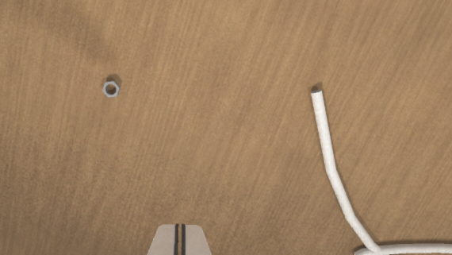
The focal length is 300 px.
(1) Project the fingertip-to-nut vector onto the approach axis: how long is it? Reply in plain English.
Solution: Estimated 4.2 inches.
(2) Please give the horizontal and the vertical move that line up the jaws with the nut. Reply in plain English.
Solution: Go 1.9 inches left and 1.2 inches up.
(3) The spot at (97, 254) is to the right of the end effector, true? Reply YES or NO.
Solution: NO.
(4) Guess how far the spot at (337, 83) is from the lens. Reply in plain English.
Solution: The camera is 7.8 inches from the spot at (337, 83).
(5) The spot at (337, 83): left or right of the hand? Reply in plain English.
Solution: Hmm, right.
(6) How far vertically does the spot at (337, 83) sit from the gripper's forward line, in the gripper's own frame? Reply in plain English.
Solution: The spot at (337, 83) is 1.4 inches up.
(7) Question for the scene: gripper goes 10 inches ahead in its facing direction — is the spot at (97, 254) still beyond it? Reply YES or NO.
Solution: NO.
